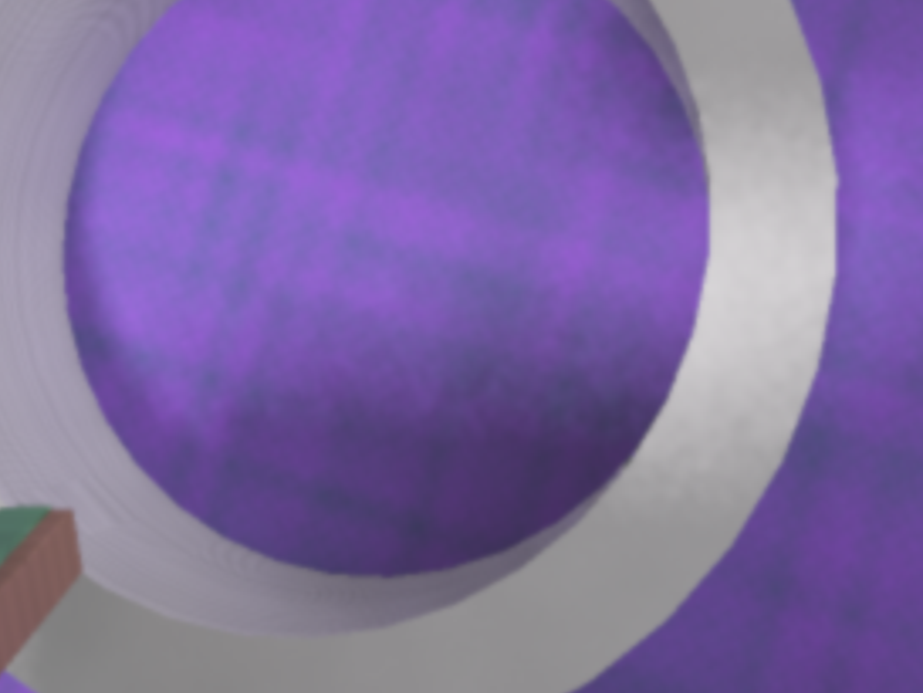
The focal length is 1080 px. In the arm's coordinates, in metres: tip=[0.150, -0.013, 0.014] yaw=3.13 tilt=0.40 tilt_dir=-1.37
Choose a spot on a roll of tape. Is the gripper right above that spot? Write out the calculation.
Roll of tape: pixel (11, 116)
Where the gripper would land: (616, 535)
Offset right in the image ~ -0.065 m
Offset up in the image ~ 0.041 m
Image right, in the arm's axes = (cos(yaw), sin(yaw)) = (cos(3.13), sin(3.13)) = (-1.000, 0.012)
Image up, in the arm's axes = (-sin(yaw), cos(yaw)) = (-0.012, -1.000)
Move = offset right * image right + offset up * image up = -0.065 * (-1.000, 0.012) + 0.041 * (-0.012, -1.000) = (0.065, -0.042) m
Goal = tip + move = (0.150, -0.013) + (0.065, -0.042) = (0.215, -0.055) m
Length of the move = sqrt(0.065**2 + (-0.042)**2) = 0.077 m
Lined up (within 0.02 m)? 0.077 >= 0.02, so no
